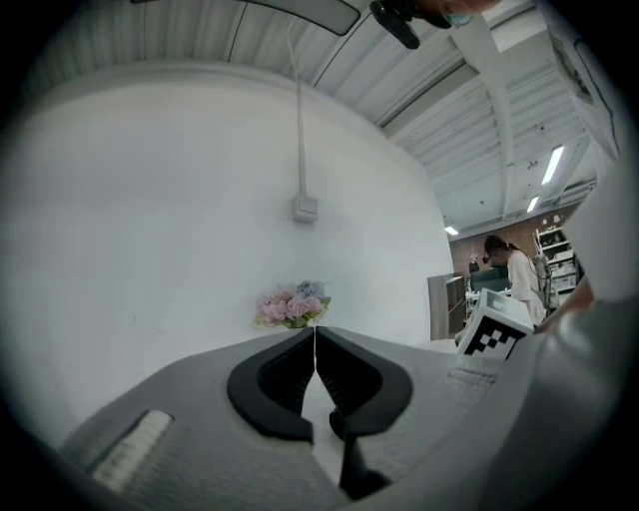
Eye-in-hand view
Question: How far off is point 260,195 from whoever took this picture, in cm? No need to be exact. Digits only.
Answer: 48

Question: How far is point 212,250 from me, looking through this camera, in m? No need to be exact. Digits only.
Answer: 0.37

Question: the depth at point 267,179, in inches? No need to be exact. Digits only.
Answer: 20

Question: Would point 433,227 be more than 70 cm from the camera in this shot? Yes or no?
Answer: Yes

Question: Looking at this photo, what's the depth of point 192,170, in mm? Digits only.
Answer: 366

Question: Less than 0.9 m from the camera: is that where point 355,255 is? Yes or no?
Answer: Yes

